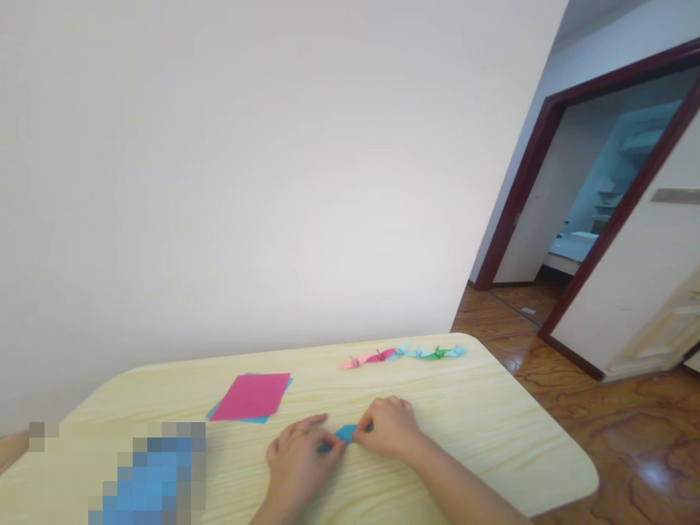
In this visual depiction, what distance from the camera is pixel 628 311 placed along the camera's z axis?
951mm

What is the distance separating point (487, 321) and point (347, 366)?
5.069ft

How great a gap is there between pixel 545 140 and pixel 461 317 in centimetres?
196.6

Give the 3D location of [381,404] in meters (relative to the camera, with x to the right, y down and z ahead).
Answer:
(0.055, 0.314, 0.376)

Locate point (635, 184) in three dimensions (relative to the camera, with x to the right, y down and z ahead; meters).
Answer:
(1.498, -0.552, 0.957)

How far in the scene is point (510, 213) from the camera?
1.828 meters

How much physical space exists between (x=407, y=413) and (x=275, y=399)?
0.243 metres

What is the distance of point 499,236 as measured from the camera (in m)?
1.957

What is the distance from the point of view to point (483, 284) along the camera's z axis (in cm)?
220.0

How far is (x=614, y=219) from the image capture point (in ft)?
3.390

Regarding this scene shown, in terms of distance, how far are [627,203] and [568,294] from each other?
0.754 metres

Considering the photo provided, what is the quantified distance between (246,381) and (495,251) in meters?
2.264

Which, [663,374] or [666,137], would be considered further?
[663,374]

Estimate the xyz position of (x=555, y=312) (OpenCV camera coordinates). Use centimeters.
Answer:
(140.9, 46.1, 133.6)

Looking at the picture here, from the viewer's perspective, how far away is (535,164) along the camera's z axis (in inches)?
65.59

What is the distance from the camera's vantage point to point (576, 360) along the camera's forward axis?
1147mm

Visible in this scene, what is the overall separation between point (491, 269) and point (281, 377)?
88.10 inches

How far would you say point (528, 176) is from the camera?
167.5 cm

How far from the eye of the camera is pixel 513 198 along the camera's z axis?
177.5cm
